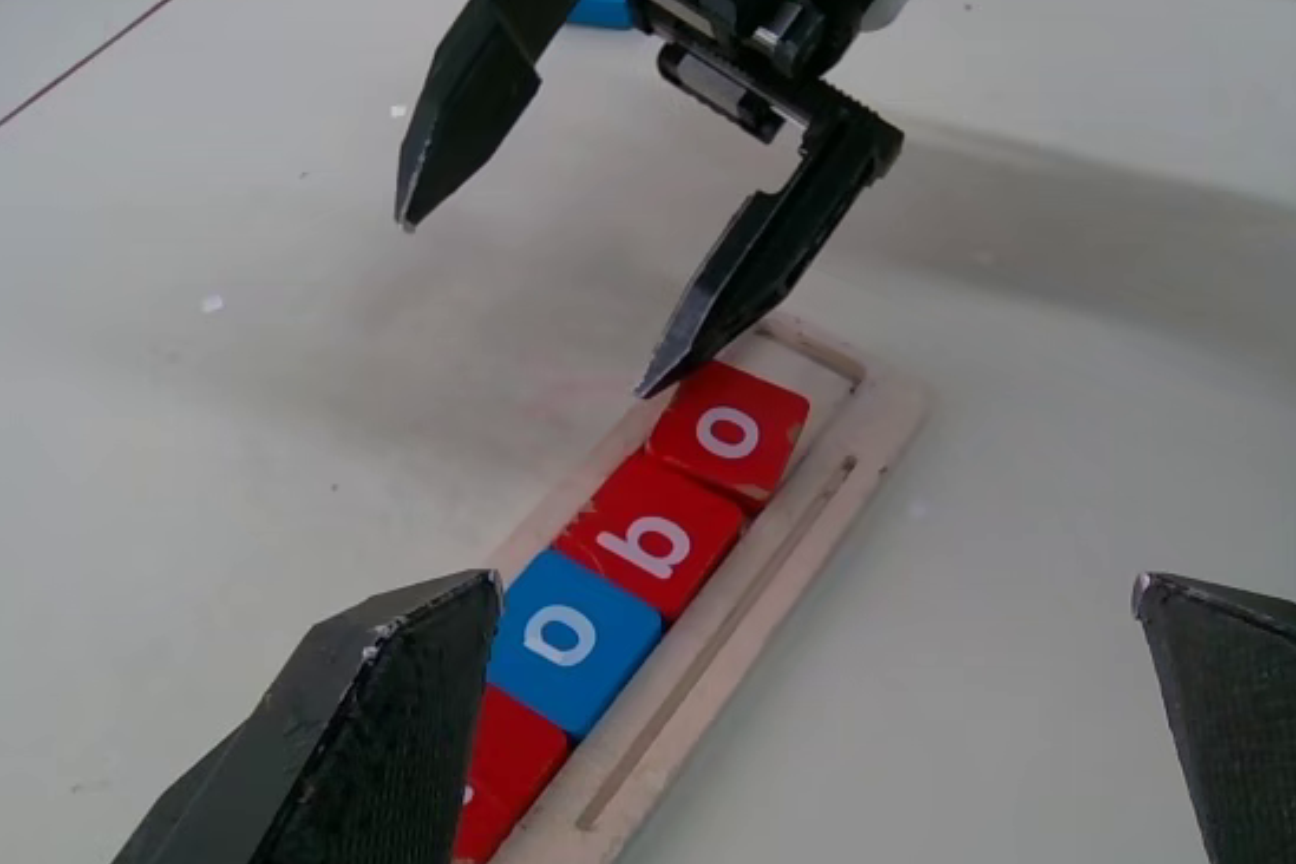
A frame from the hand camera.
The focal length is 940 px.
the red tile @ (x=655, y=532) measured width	3.1 cm
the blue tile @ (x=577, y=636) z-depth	18.8 cm
